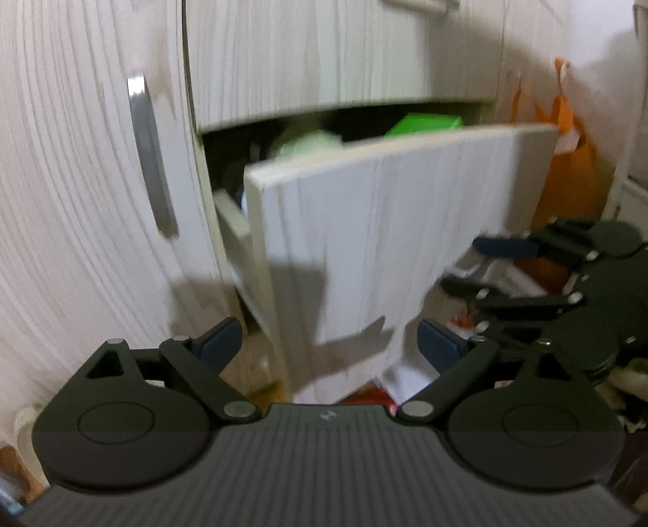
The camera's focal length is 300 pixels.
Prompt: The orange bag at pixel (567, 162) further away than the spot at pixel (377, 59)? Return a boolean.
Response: true

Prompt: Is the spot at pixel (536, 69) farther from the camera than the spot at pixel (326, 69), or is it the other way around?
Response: the spot at pixel (536, 69)

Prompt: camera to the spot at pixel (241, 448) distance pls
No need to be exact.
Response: 5 cm

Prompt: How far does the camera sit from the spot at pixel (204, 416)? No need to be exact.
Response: 6 cm

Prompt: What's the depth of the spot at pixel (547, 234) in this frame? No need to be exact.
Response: 17 cm

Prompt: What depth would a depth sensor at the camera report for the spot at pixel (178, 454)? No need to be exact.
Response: 5 cm

